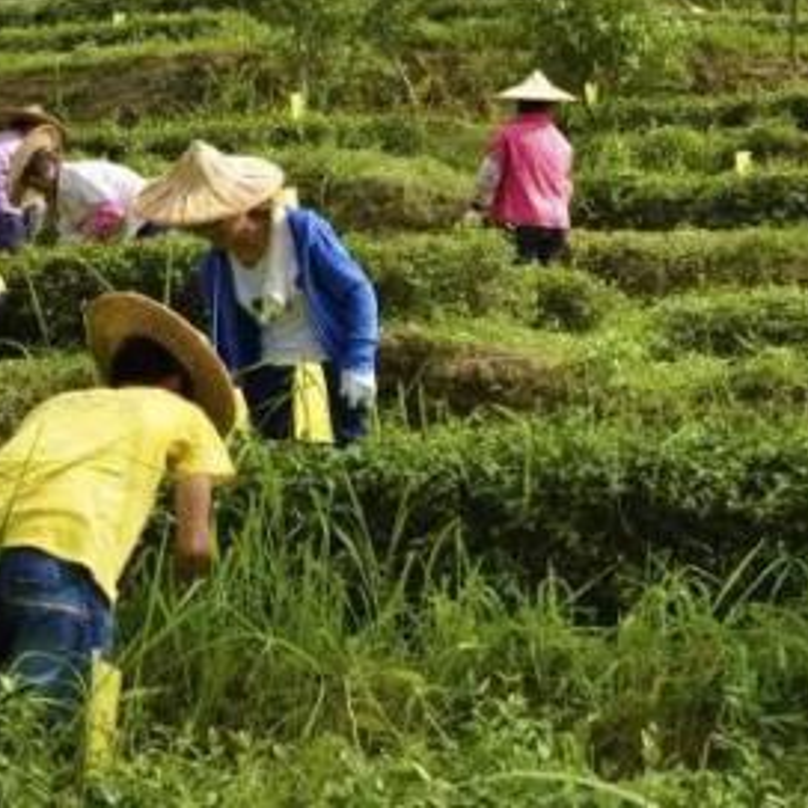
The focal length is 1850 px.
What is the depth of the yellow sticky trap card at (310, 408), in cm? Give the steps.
Edges: (308, 362), (314, 444)
Actual size ≈ 26.2 cm
Size in pixels = √((314 - 308)² + (444 - 362)²) = 82 px
Depth = focal length · actual size / size in pixels = 1850 · 26.2 / 82 = 591.1 cm
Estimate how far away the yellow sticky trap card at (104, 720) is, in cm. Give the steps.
Edges: (106, 660), (95, 769)
Actual size ≈ 21.8 cm
Size in pixels = √((106 - 95)² + (769 - 660)²) = 110 px
Depth = focal length · actual size / size in pixels = 1850 · 21.8 / 110 = 366.6 cm
